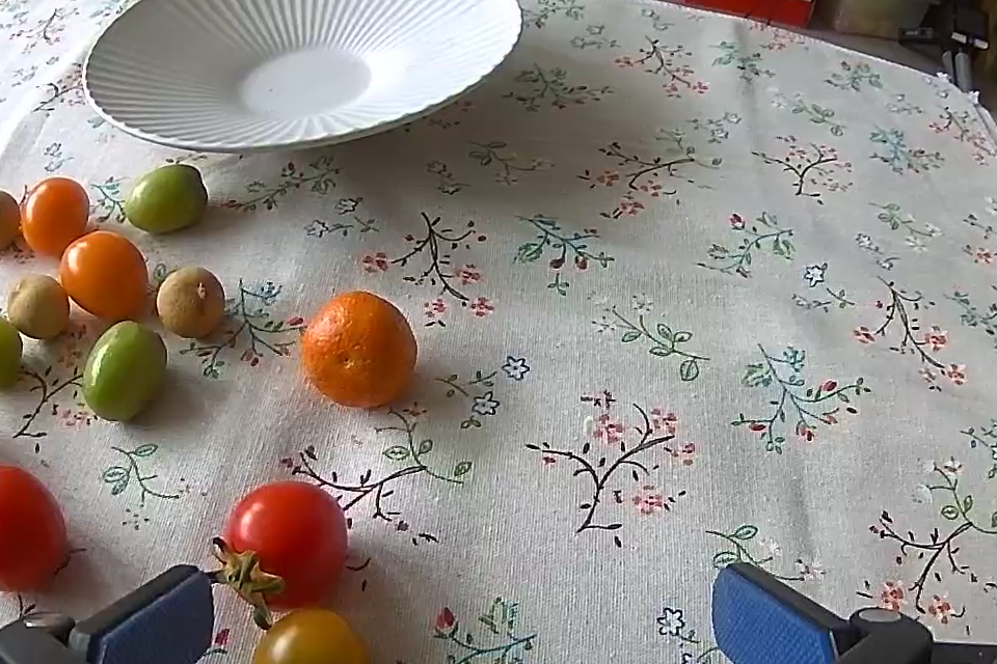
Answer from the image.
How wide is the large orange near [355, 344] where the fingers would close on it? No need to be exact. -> I'd estimate 4 centimeters.
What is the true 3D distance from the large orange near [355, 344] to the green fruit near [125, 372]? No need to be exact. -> It's about 8 centimeters.
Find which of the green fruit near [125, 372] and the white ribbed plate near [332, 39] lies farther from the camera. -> Probably the white ribbed plate.
